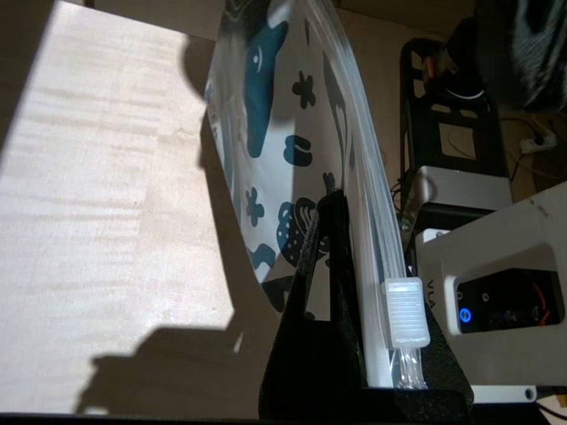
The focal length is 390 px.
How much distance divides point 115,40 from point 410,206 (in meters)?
0.369

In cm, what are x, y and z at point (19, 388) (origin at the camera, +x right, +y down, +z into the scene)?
(-12.9, 8.6, 19.3)

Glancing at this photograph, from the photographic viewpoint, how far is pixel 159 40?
28.2 centimetres

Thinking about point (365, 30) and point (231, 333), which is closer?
point (231, 333)

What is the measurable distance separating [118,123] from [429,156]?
38.2 cm

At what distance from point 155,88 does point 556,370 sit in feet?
1.112

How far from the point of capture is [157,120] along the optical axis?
10.27 inches

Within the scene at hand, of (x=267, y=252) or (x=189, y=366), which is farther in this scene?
(x=189, y=366)

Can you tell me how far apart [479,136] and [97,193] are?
0.492 meters

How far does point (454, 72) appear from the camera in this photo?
0.492 m

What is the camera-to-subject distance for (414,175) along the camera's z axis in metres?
0.482

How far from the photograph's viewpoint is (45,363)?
19.9cm

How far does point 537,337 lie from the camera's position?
0.268m

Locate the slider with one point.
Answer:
(406, 311)

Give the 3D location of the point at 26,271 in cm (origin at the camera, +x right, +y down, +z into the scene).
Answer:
(-13.7, 3.1, 21.2)

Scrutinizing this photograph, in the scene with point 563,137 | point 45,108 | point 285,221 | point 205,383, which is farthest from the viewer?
point 563,137

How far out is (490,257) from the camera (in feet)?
1.099

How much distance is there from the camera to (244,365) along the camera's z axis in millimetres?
222
